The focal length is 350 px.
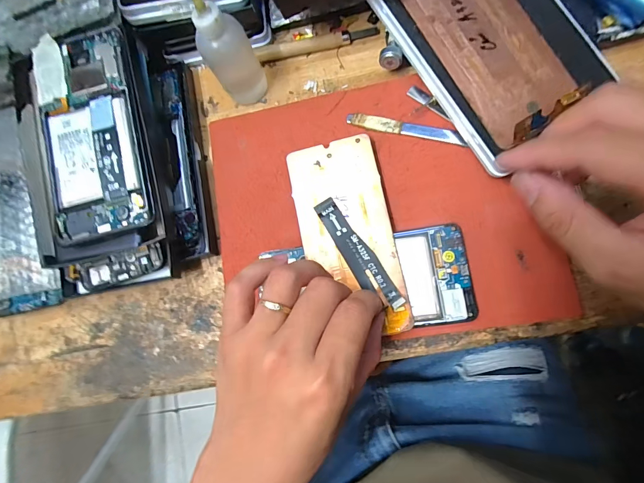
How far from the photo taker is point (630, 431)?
2.110 feet

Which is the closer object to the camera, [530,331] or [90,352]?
[530,331]

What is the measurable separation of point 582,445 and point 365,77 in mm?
446

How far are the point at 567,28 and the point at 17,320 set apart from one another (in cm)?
49.5

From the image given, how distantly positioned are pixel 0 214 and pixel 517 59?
41.8 centimetres

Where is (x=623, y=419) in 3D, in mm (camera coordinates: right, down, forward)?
(561, 332, 654)

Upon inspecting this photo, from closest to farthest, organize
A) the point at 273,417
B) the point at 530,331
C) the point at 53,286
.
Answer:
the point at 273,417 → the point at 530,331 → the point at 53,286

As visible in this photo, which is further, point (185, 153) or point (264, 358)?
point (185, 153)

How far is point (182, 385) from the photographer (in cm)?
28.4

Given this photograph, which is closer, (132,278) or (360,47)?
(132,278)

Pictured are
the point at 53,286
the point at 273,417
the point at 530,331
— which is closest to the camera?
the point at 273,417

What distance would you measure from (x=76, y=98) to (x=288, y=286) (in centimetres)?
21.3

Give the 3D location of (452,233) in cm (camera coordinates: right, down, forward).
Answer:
(9.5, -0.6, 25.7)

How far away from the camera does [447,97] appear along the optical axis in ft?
0.83

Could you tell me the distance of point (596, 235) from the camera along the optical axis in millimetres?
169

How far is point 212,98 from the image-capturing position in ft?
1.03

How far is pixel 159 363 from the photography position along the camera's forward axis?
290 millimetres

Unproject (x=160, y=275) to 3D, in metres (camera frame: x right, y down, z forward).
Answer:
(-0.124, 0.026, 0.270)

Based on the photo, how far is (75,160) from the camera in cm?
25.0

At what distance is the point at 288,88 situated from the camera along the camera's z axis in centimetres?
30.5

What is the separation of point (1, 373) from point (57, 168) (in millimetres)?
200

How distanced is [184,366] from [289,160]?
187mm

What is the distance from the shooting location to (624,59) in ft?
0.87
